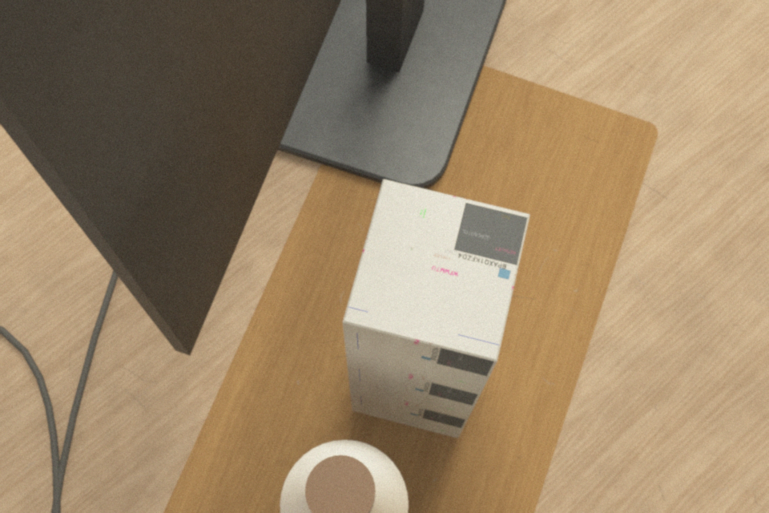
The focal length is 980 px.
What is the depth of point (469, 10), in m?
0.72
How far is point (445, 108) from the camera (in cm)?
69.1
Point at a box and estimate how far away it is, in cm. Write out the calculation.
Position in the image: (429, 305)
Edges: (351, 291), (504, 328)
Span in pixels = √((504 − 351)² + (328 − 291)²) = 157 px
True span ≈ 7.0 cm
Distance from the camera = focal length × true span ÷ span in pixels = 980 × 7.0 ÷ 157 = 43.7 cm
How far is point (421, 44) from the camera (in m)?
0.71
